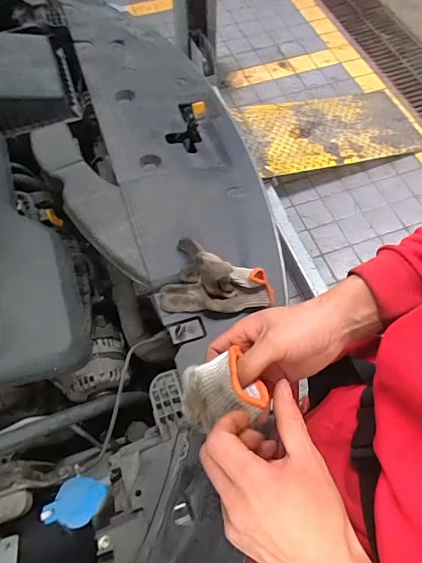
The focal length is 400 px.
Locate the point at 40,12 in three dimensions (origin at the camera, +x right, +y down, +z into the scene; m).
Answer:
(-0.421, -0.665, 0.993)

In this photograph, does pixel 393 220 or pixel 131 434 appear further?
pixel 393 220

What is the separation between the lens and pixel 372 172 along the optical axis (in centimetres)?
209.7

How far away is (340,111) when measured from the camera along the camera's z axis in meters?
2.22

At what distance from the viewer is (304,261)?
5.689 feet

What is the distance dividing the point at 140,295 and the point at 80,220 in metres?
0.17

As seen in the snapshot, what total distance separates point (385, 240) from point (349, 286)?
1.71m

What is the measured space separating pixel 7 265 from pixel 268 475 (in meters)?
0.52

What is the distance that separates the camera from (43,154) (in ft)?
2.47

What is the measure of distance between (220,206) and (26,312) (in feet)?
1.20

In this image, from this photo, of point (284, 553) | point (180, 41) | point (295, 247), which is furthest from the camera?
point (180, 41)

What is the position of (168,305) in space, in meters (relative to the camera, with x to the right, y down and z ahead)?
(-0.066, 0.036, 0.614)

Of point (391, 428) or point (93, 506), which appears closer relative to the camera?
point (391, 428)

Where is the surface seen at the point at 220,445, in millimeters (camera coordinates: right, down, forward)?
(7, 127, 311)

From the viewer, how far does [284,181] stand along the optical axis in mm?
2024

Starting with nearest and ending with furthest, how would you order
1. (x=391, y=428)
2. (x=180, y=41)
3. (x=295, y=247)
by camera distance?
1. (x=391, y=428)
2. (x=295, y=247)
3. (x=180, y=41)

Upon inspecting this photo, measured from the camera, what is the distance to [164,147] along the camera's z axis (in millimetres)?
775

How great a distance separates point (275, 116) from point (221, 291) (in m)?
1.76

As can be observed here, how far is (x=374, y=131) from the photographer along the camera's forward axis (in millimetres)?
2167

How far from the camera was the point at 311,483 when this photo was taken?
0.30 m

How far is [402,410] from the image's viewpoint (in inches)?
12.45

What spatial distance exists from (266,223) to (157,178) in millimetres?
215

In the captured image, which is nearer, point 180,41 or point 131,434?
point 131,434
